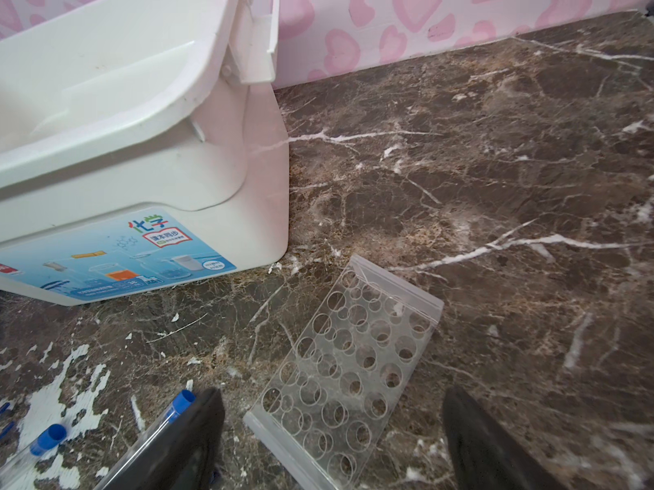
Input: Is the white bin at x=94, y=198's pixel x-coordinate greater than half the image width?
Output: no
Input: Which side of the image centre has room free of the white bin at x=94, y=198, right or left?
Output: right
